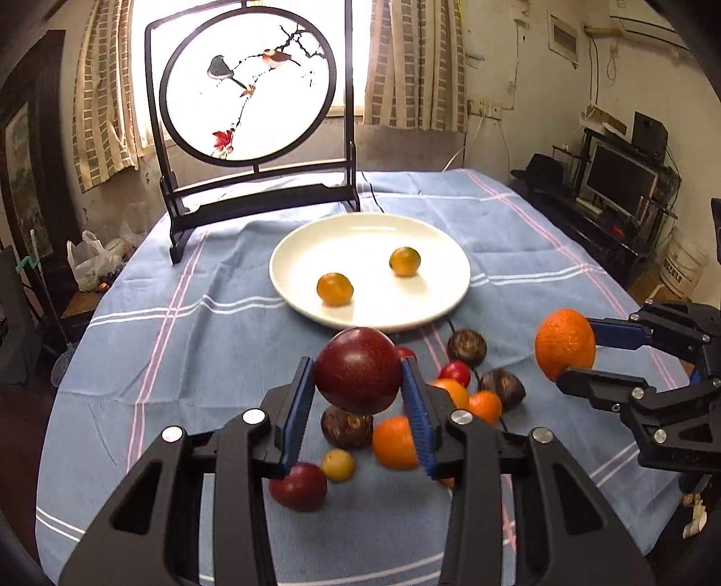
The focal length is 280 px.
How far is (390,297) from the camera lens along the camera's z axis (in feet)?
1.09

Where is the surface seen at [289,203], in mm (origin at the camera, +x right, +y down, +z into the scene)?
(-123, -171, 483)

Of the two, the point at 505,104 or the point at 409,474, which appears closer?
the point at 409,474

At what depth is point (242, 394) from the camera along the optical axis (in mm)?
235

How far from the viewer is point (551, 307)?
12.53 inches

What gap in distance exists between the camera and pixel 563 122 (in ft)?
3.31

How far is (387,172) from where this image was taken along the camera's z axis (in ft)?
2.31

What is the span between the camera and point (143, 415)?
20.1 centimetres

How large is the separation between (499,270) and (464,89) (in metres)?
0.89

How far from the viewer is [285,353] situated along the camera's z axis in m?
0.28

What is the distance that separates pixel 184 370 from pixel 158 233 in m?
0.41

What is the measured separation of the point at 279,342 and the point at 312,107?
0.39 meters

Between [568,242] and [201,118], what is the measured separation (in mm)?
717

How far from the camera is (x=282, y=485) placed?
0.481 feet

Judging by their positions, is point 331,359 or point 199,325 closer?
point 331,359

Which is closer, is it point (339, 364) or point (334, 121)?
point (339, 364)

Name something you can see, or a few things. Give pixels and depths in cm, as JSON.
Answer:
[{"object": "dark red plum", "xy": [358, 371], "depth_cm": 10.6}, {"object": "white plate", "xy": [442, 253], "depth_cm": 38.4}, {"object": "blue tablecloth", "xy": [180, 352], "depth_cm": 26.6}, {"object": "black stand", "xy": [246, 90], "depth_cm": 33.2}, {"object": "small yellow-green fruit", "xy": [339, 464], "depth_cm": 17.3}]

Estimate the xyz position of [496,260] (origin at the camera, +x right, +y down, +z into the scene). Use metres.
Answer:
(0.226, -0.058, 0.406)
